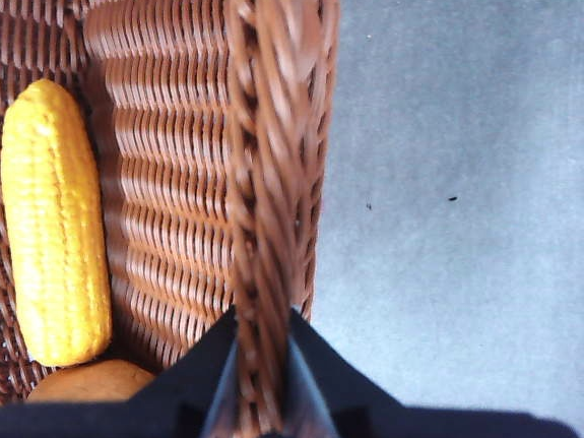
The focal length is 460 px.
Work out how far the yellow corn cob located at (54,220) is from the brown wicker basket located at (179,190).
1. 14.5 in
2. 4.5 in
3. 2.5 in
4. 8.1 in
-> 3
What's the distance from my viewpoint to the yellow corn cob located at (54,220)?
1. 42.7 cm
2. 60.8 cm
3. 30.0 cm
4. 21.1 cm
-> 4
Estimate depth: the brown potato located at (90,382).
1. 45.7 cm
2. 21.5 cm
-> 2
